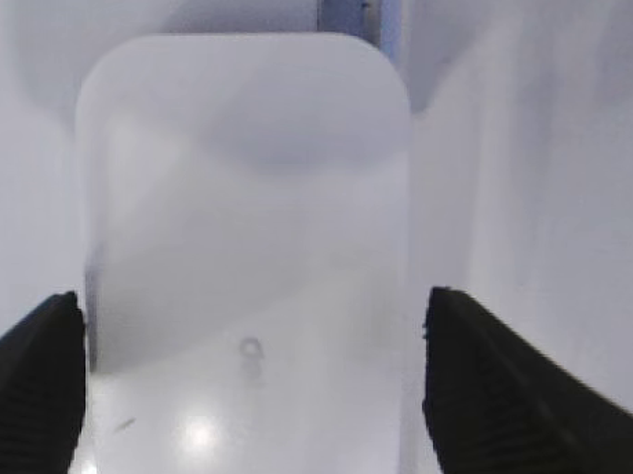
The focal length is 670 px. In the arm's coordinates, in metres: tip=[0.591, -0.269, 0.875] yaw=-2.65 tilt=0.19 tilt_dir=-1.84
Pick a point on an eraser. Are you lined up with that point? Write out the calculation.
Eraser: pixel (244, 205)
Spot straight below the gripper: (245, 303)
Gap right in the image ~ 0.000 m
Gap up in the image ~ 0.019 m
Image right, in the arm's axes = (cos(yaw), sin(yaw)) = (cos(-2.65), sin(-2.65)) = (-0.882, -0.472)
Image up, in the arm's axes = (-sin(yaw), cos(yaw)) = (0.472, -0.882)
Move = gap right * image right + gap up * image up = 0.000 * (-0.882, -0.472) + 0.019 * (0.472, -0.882) = (0.009, -0.017) m
Goal = tip + move = (0.591, -0.269) + (0.009, -0.017) = (0.600, -0.286) m
Length of the move = sqrt(0.009**2 + (-0.017)**2) = 0.019 m
Lined up (within 0.02 m)? 0.019 < 0.02, so yes
